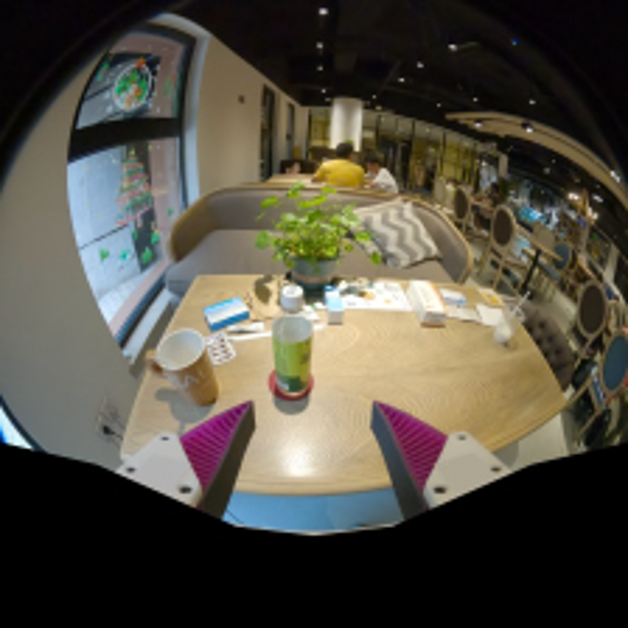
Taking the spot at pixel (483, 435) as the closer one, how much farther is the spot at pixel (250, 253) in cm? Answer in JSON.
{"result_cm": 89.9}
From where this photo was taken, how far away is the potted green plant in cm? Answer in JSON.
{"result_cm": 58.7}
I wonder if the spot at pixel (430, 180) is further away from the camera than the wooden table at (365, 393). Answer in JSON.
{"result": true}
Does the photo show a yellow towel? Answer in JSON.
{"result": false}
